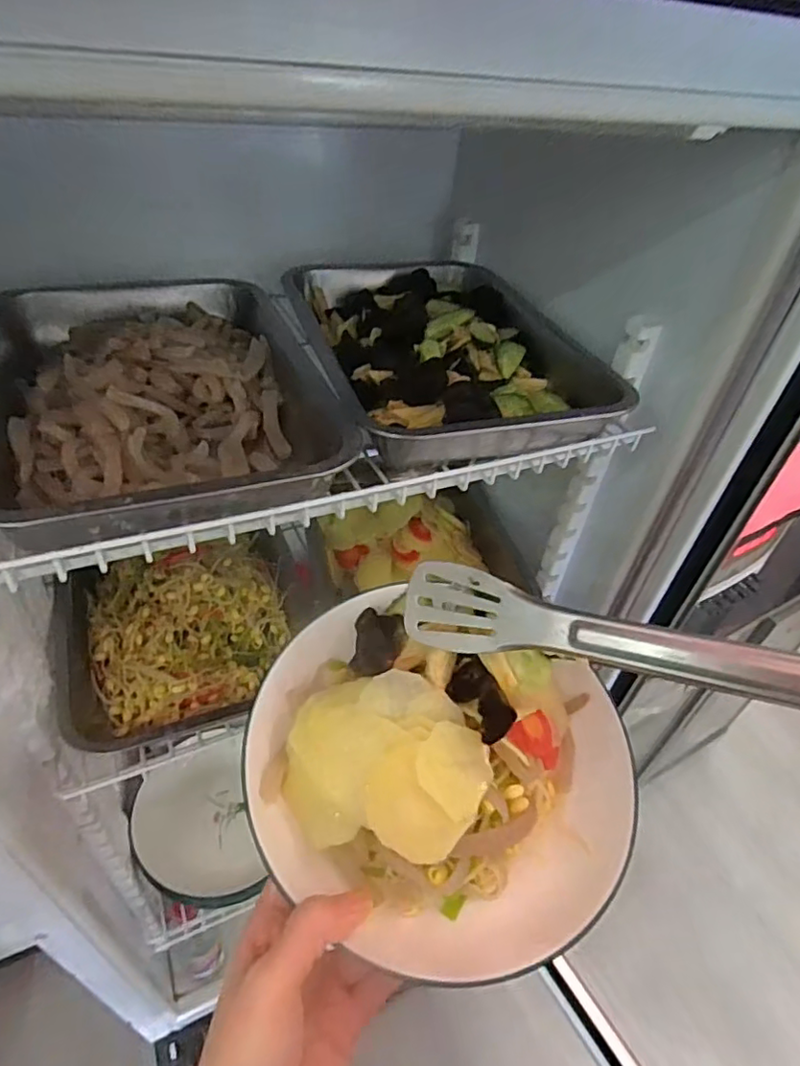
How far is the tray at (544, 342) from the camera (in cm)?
51.5
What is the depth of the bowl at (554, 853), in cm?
31.8
